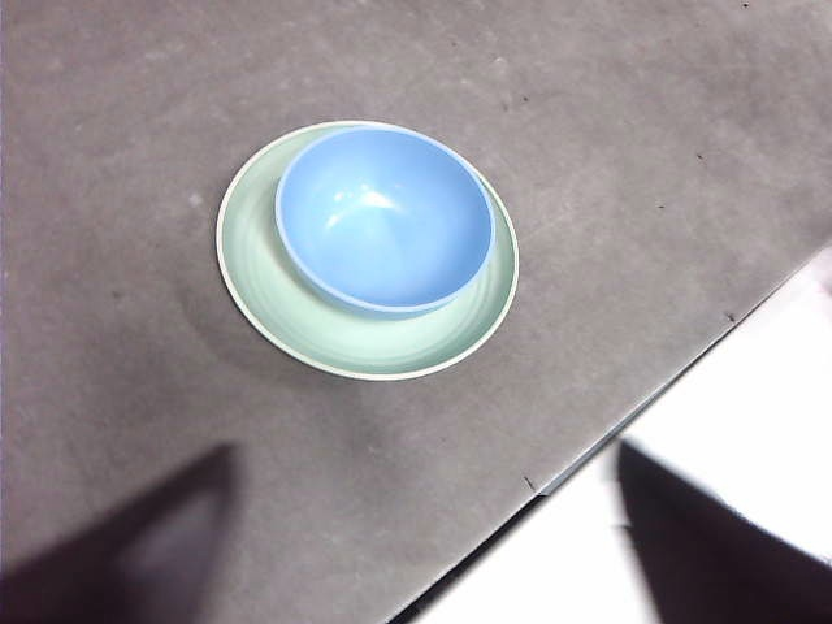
gap fingertips the blue bowl @ x=384, y=219 ... 31.7 cm
fingertip plane to the green plate @ x=293, y=325 ... 24.2 cm
the green plate @ x=293, y=325 side relative to gripper (left/right) ... left
